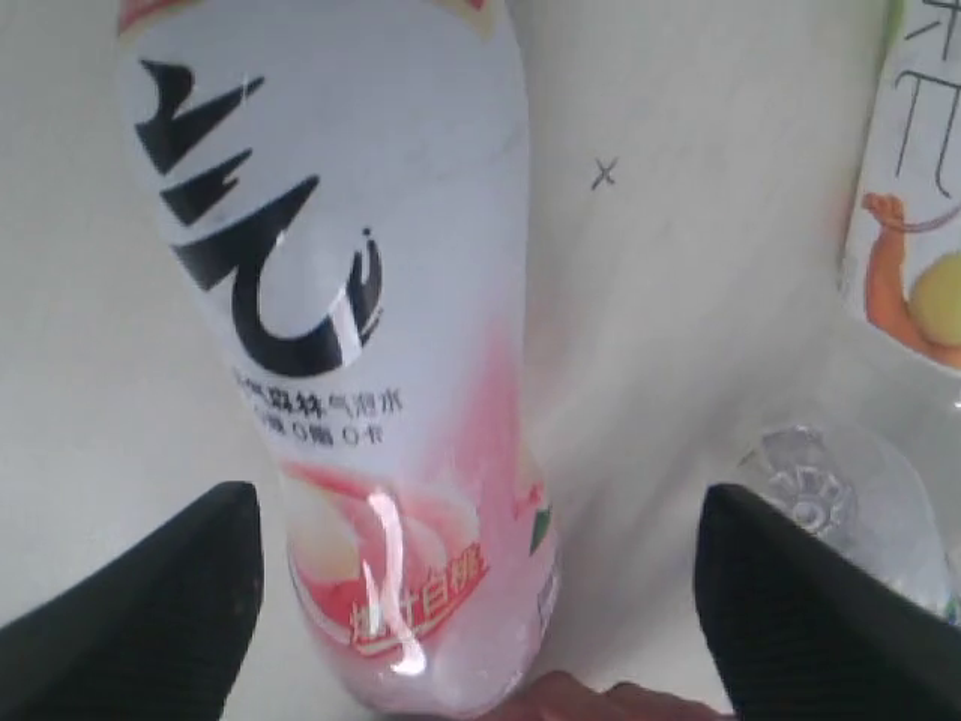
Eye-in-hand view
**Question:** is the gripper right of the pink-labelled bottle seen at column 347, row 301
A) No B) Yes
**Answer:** B

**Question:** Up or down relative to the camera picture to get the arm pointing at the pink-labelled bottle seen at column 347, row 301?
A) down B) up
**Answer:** B

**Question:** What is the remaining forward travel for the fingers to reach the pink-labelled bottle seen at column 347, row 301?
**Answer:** 0.8 centimetres.

